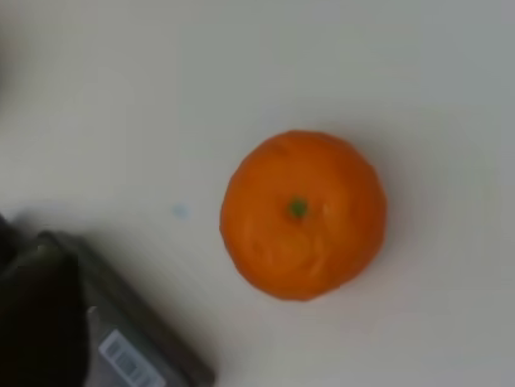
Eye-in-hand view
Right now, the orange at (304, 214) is 206 millimetres from the gripper tips.
